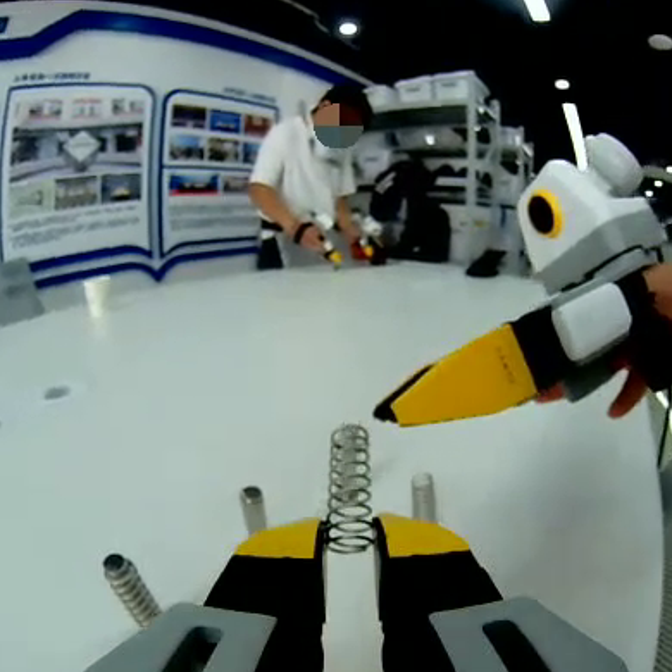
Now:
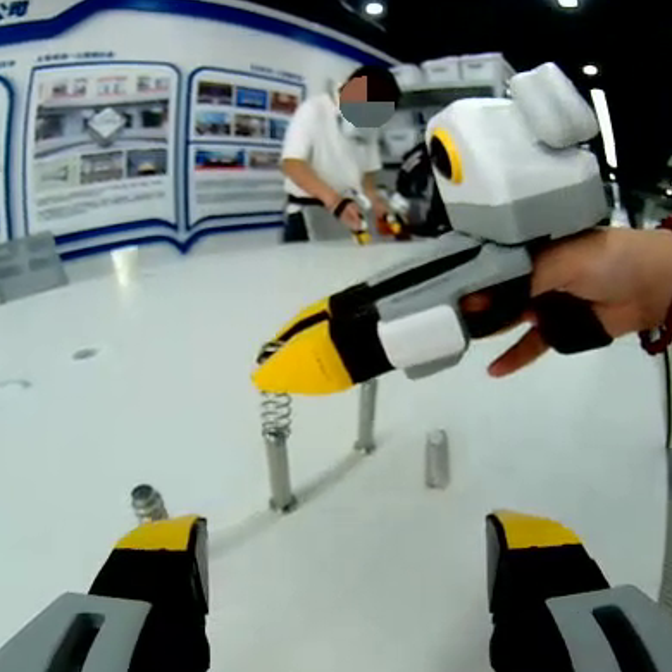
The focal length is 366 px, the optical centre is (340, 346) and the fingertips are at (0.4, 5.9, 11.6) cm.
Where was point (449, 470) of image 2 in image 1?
[436, 513]
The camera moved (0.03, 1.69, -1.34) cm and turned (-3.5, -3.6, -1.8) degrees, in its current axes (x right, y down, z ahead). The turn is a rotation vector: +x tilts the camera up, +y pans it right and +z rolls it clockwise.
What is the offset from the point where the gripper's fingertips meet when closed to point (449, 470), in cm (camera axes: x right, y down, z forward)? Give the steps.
In image 1: (436, 513)
Lens distortion: too large to triangulate
Depth ≈ 24.3 cm
Right of the camera ≈ 7.8 cm
Down from the camera ≈ 8.9 cm
Offset = (right, down, depth) - fingertips = (7.8, 8.9, 24.3) - (0.4, 5.9, 11.6) = (7.4, 3.0, 12.7) cm
Between the fingers? no
